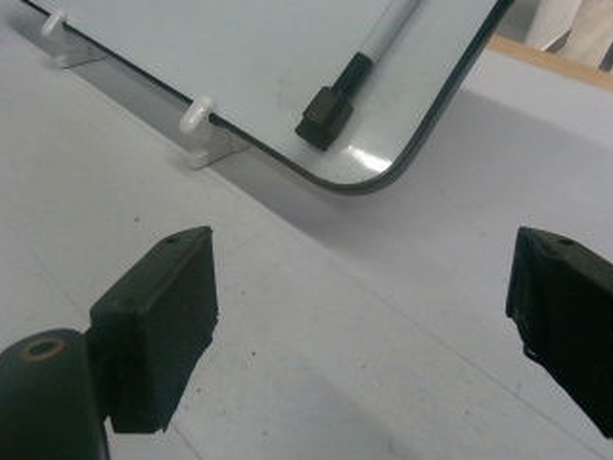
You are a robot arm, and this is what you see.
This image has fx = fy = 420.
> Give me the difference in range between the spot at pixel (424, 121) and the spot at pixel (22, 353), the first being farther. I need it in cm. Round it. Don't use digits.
eleven centimetres
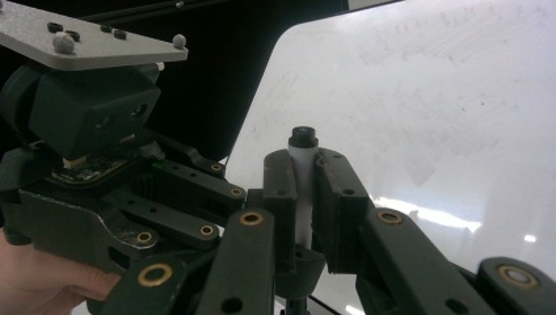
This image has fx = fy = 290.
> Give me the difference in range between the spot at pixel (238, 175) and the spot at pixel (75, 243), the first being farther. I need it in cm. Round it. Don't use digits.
twenty-four centimetres
